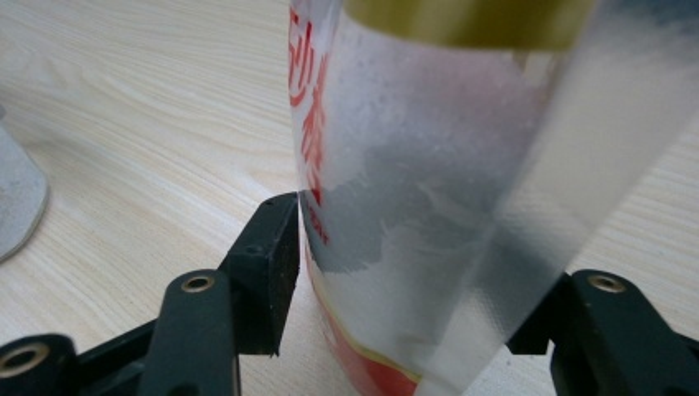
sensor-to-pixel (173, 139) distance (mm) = 241
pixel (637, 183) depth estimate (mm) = 212
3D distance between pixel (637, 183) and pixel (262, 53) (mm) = 304
